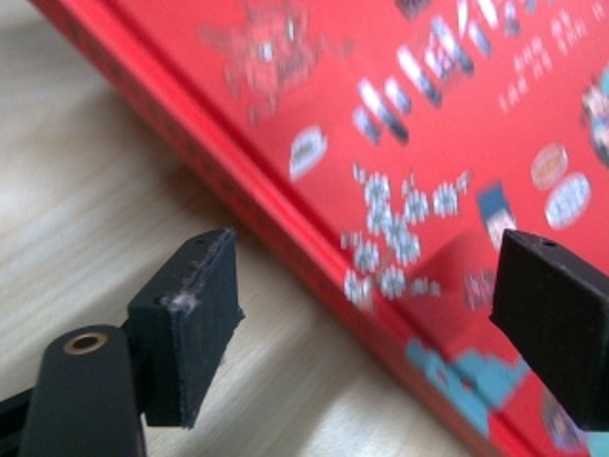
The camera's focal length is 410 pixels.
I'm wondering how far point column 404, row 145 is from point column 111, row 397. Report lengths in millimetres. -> 102 mm
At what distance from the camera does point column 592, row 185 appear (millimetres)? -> 134 mm
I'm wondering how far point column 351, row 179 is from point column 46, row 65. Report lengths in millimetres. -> 106 mm
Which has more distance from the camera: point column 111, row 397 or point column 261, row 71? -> Point column 261, row 71
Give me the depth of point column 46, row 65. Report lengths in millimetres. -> 137 mm
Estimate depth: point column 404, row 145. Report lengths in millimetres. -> 124 mm
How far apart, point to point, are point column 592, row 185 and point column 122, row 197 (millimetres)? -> 153 mm
